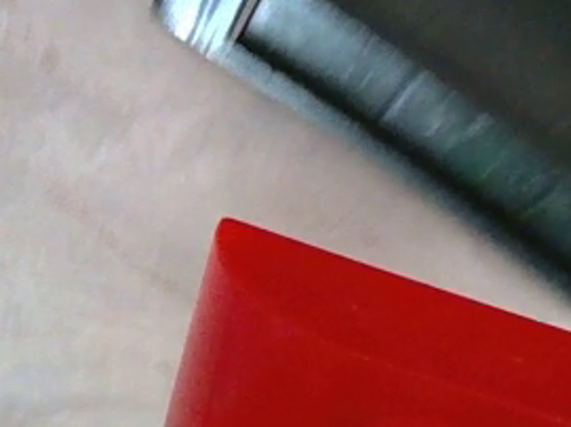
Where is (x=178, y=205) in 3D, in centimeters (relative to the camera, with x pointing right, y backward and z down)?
(-2.2, -18.2, -0.2)

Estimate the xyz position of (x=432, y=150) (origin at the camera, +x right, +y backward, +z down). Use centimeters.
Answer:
(2.7, -14.6, -1.1)

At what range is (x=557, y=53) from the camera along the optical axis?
0.580 ft

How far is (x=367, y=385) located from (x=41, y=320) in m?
0.13

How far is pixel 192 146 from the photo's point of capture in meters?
0.18

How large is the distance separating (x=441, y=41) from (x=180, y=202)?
6.6cm

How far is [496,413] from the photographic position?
0.07m

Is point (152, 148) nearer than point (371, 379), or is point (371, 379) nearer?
point (371, 379)

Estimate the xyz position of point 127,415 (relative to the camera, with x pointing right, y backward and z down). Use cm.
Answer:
(-3.3, -18.5, 4.3)

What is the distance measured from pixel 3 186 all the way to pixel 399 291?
123mm

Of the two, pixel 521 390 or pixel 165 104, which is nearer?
pixel 521 390

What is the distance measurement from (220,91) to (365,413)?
0.12 meters

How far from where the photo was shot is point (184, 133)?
0.591ft

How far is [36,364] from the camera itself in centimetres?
18.4

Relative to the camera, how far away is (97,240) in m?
0.18

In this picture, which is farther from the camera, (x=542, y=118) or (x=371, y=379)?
(x=542, y=118)

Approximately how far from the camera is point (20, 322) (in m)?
0.18

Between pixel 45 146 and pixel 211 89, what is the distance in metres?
0.04

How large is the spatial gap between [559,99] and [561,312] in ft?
0.16

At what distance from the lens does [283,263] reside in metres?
0.08

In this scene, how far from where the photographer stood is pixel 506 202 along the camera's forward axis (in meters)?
0.15
